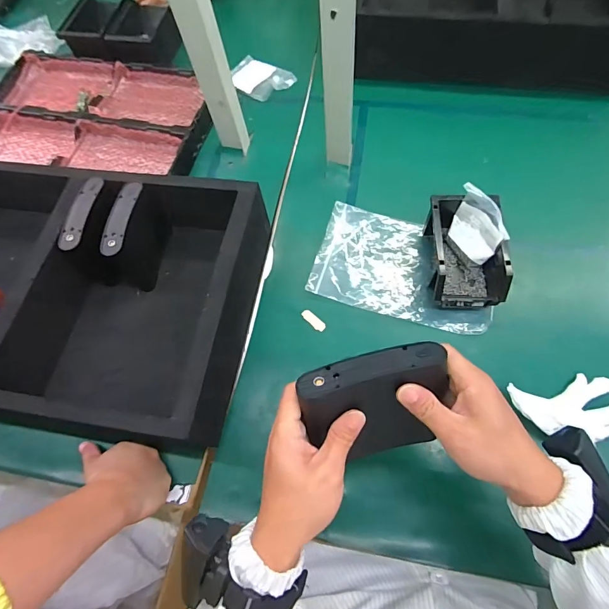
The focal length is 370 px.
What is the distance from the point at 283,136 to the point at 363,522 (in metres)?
0.68

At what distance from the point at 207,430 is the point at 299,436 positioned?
0.25 m

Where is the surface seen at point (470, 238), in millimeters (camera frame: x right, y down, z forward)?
(255, -100, 568)

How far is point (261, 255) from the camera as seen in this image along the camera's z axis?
0.60 metres

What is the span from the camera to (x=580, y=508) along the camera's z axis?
250mm

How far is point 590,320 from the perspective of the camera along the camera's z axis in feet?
1.87

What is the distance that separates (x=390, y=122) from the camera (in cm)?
73.7

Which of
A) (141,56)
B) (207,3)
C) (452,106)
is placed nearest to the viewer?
(207,3)

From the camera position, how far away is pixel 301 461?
28.1 cm

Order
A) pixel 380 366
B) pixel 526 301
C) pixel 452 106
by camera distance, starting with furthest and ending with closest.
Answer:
pixel 452 106 > pixel 526 301 > pixel 380 366

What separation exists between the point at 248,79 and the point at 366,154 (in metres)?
0.31

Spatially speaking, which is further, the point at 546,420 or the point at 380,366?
the point at 546,420

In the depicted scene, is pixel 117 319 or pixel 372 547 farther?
pixel 117 319

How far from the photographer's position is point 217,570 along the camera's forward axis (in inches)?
10.87

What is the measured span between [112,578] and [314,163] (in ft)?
3.00

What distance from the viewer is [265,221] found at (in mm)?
597

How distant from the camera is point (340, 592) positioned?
43.0cm

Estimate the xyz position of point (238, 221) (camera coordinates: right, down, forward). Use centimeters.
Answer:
(-8.8, -11.0, 50.7)

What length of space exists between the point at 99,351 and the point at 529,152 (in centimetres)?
79.0

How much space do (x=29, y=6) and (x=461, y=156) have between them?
3.851 feet

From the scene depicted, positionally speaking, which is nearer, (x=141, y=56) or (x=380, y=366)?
(x=380, y=366)

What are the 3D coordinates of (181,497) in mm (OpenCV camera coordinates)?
(-161, 255, 479)

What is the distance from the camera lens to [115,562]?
0.75 meters
